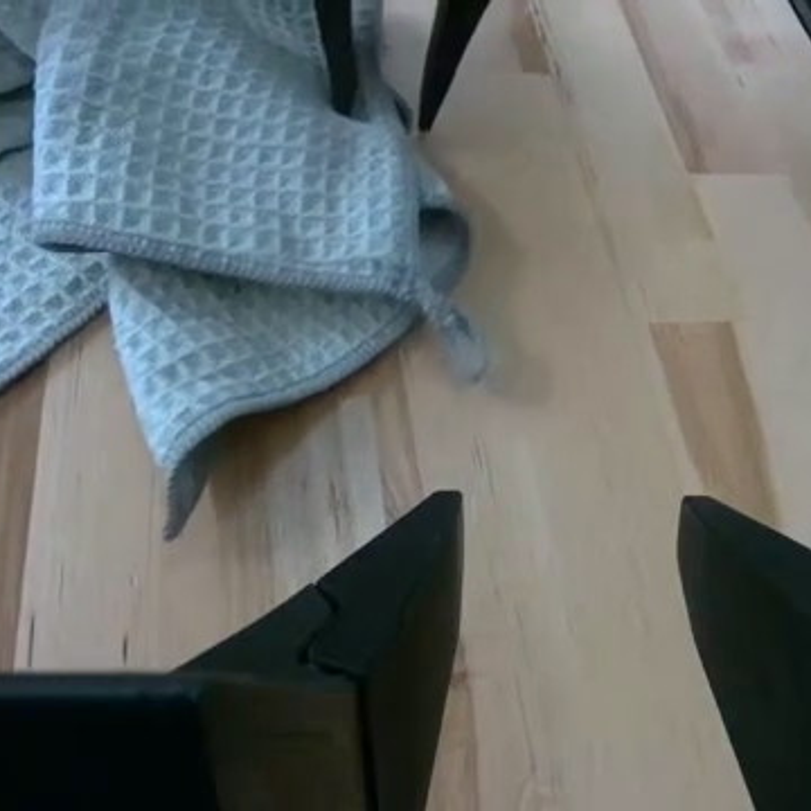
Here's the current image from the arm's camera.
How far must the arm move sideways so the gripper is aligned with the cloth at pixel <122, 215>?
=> 118 mm left.
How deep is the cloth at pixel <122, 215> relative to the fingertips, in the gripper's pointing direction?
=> 110 mm.
